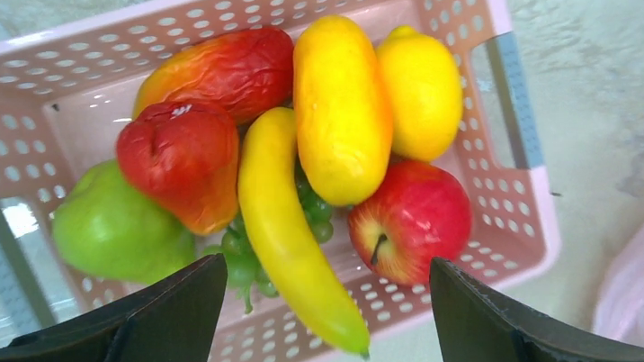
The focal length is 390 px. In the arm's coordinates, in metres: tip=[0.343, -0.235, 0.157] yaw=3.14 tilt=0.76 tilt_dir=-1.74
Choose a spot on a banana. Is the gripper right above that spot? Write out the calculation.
Banana: pixel (288, 241)
Going straight down, the gripper lands at: (312, 233)
Offset right in the picture ≈ -0.014 m
Offset up in the picture ≈ -0.003 m
Picture right, in the arm's axes = (cos(yaw), sin(yaw)) = (cos(3.14), sin(3.14)) = (-1.000, 0.002)
Picture up, in the arm's axes = (-sin(yaw), cos(yaw)) = (-0.002, -1.000)
Move = offset right · picture right + offset up · picture up = -0.014 · (-1.000, 0.002) + (-0.003) · (-0.002, -1.000) = (0.014, 0.003) m
Target = tip + move = (0.343, -0.235) + (0.014, 0.003) = (0.357, -0.232) m
Length of the move = √(0.014² + 0.003²) = 0.014 m
Lined up (within 0.02 m)? 0.014 < 0.02, so yes
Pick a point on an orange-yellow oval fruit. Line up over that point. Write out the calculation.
Orange-yellow oval fruit: pixel (341, 107)
Going straight down, the gripper lands at: (312, 233)
Offset right in the picture ≈ 0.014 m
Offset up in the picture ≈ 0.066 m
Picture right, in the arm's axes = (cos(yaw), sin(yaw)) = (cos(3.14), sin(3.14)) = (-1.000, 0.002)
Picture up, in the arm's axes = (-sin(yaw), cos(yaw)) = (-0.002, -1.000)
Move = offset right · picture right + offset up · picture up = 0.014 · (-1.000, 0.002) + 0.066 · (-0.002, -1.000) = (-0.014, -0.066) m
Target = tip + move = (0.343, -0.235) + (-0.014, -0.066) = (0.329, -0.301) m
Length of the move = √((-0.014)² + (-0.066)²) = 0.067 m
Lined up before moving (within 0.02 m)? 0.067 ≥ 0.02, so no
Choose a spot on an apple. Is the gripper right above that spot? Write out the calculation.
Apple: pixel (409, 220)
Going straight down, the gripper lands at: (312, 233)
Offset right in the picture ≈ 0.056 m
Offset up in the picture ≈ 0.006 m
Picture right, in the arm's axes = (cos(yaw), sin(yaw)) = (cos(3.14), sin(3.14)) = (-1.000, 0.002)
Picture up, in the arm's axes = (-sin(yaw), cos(yaw)) = (-0.002, -1.000)
Move = offset right · picture right + offset up · picture up = 0.056 · (-1.000, 0.002) + 0.006 · (-0.002, -1.000) = (-0.056, -0.006) m
Target = tip + move = (0.343, -0.235) + (-0.056, -0.006) = (0.287, -0.241) m
Length of the move = √((-0.056)² + (-0.006)²) = 0.056 m
Lined up (within 0.02 m)? 0.056 ≥ 0.02, so no
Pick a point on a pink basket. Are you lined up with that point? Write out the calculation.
Pink basket: pixel (534, 238)
Going straight down, the gripper lands at: (312, 233)
Offset right in the picture ≈ 0.141 m
Offset up in the picture ≈ -0.008 m
Picture right, in the arm's axes = (cos(yaw), sin(yaw)) = (cos(3.14), sin(3.14)) = (-1.000, 0.002)
Picture up, in the arm's axes = (-sin(yaw), cos(yaw)) = (-0.002, -1.000)
Move = offset right · picture right + offset up · picture up = 0.141 · (-1.000, 0.002) + (-0.008) · (-0.002, -1.000) = (-0.141, 0.008) m
Target = tip + move = (0.343, -0.235) + (-0.141, 0.008) = (0.202, -0.227) m
Length of the move = √((-0.141)² + 0.008²) = 0.141 m
Lined up (within 0.02 m)? 0.141 ≥ 0.02, so no
